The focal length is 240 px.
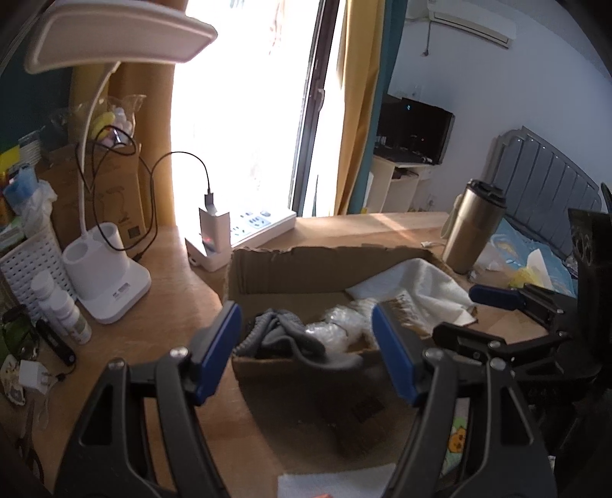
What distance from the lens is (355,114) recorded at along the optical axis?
815 mm

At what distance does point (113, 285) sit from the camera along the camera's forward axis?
0.221 metres

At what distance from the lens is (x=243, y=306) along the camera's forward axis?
0.255m

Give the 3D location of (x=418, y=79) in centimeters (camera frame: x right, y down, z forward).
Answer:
(97.3, -142.3, 143.6)

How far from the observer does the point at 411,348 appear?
77mm

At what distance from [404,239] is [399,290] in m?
0.201

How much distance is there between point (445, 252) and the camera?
0.385 metres

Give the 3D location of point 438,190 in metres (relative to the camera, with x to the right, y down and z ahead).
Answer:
(1.209, -0.511, 1.825)

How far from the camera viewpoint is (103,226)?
219mm

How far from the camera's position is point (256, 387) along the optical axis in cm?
18.5

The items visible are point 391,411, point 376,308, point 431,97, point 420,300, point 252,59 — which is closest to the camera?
point 376,308

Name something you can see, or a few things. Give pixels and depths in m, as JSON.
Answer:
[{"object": "grey sock", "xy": [282, 336], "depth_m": 0.156}]

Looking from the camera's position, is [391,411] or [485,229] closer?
[391,411]

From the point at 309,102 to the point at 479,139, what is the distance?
1522 millimetres

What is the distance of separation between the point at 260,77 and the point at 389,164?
80.6 centimetres

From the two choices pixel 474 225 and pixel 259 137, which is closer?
pixel 474 225

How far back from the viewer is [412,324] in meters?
0.223

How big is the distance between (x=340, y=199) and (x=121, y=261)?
939 mm
